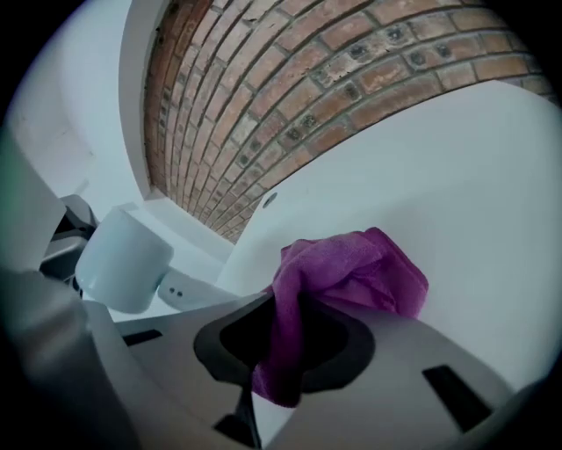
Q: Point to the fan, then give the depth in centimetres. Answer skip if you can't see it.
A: skip
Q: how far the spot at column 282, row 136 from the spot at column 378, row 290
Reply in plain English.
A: As the crow flies, the spot at column 282, row 136 to the spot at column 378, row 290 is 40 cm.
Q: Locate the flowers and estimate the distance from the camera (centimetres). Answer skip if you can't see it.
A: skip
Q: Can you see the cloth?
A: yes
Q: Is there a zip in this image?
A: no
